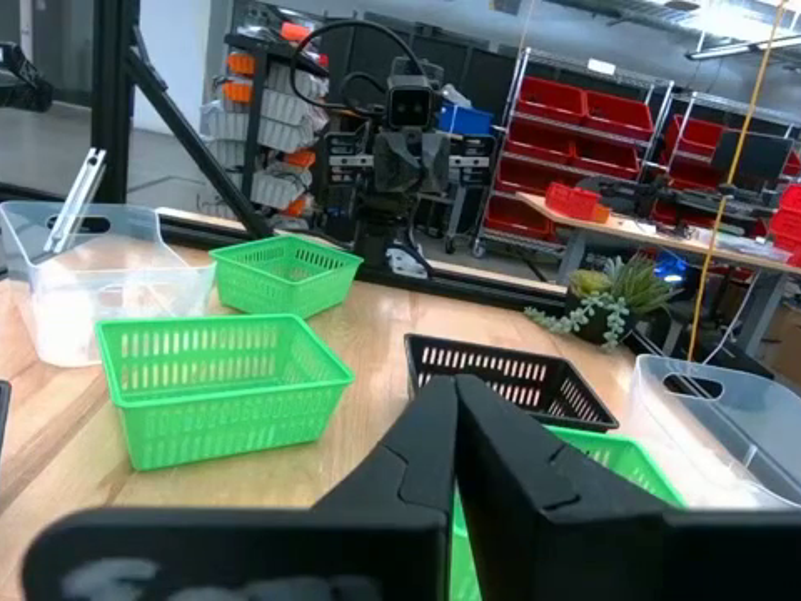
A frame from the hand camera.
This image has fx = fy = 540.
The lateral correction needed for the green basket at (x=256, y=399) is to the left.
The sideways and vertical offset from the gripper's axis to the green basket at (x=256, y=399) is 10 centimeters left and 12 centimeters down.
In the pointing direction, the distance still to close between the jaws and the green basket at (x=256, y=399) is 19 centimeters.
